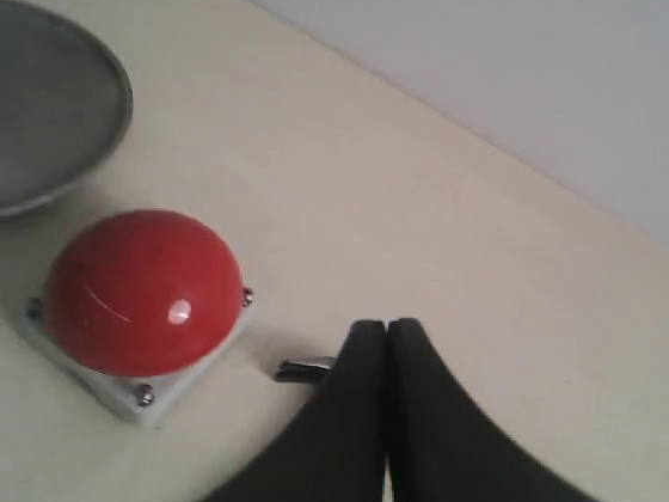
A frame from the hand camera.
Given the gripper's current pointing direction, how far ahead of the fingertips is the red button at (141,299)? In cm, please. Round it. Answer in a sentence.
Counting only the direction the gripper points, the red button at (141,299) is ahead of the jaw tips by 14cm.
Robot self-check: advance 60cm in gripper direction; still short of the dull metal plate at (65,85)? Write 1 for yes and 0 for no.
0
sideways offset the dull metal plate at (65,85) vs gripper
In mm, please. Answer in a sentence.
The lateral move that lines the hand up with the dull metal plate at (65,85) is 225mm to the left.
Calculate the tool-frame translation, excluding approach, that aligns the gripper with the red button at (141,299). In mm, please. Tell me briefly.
You'd move 110mm to the left and 65mm down.
